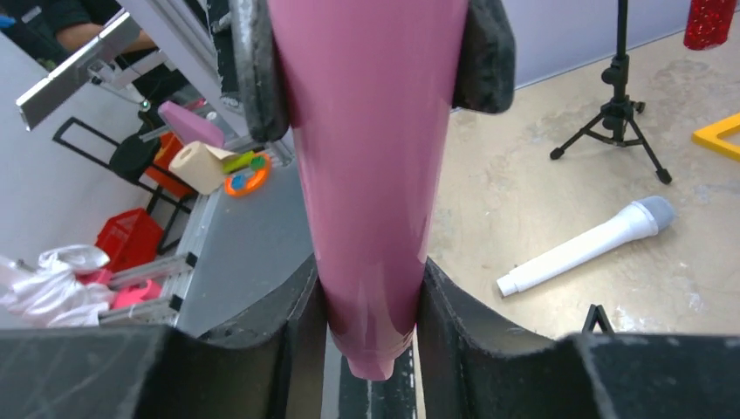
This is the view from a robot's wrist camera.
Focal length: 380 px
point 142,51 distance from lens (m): 1.10
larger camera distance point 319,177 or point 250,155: point 250,155
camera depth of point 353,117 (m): 0.06
